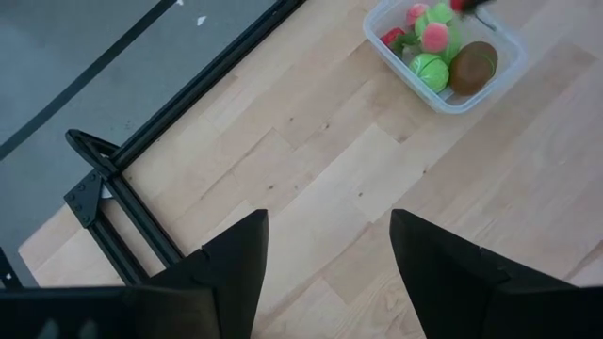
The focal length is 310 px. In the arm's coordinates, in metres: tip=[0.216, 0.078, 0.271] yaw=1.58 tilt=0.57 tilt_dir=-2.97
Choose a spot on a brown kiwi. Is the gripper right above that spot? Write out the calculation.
Brown kiwi: pixel (474, 65)
Where the gripper would land: (336, 235)
Error right in the picture ≈ 0.165 m
Error up in the picture ≈ 0.192 m
Picture right, in the arm's axes = (cos(yaw), sin(yaw)) = (cos(1.58), sin(1.58)) = (-0.009, 1.000)
Picture up, in the arm's axes = (-sin(yaw), cos(yaw)) = (-1.000, -0.009)
Move = error right · picture right + error up · picture up = 0.165 · (-0.009, 1.000) + 0.192 · (-1.000, -0.009) = (-0.193, 0.163) m
Target = tip + move = (0.216, 0.078) + (-0.193, 0.163) = (0.023, 0.241) m
Distance to move = √((-0.193)² + 0.163²) = 0.253 m
Lined up (within 0.02 m)? 0.253 ≥ 0.02, so no
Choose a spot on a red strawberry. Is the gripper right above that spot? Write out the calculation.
Red strawberry: pixel (397, 32)
Where the gripper would land: (336, 235)
Error right in the picture ≈ 0.085 m
Error up in the picture ≈ 0.260 m
Picture right, in the arm's axes = (cos(yaw), sin(yaw)) = (cos(1.58), sin(1.58)) = (-0.009, 1.000)
Picture up, in the arm's axes = (-sin(yaw), cos(yaw)) = (-1.000, -0.009)
Move = error right · picture right + error up · picture up = 0.085 · (-0.009, 1.000) + 0.260 · (-1.000, -0.009) = (-0.261, 0.083) m
Target = tip + move = (0.216, 0.078) + (-0.261, 0.083) = (-0.045, 0.161) m
Distance to move = √((-0.261)² + 0.083²) = 0.274 m
Lined up (within 0.02 m)? 0.274 ≥ 0.02, so no
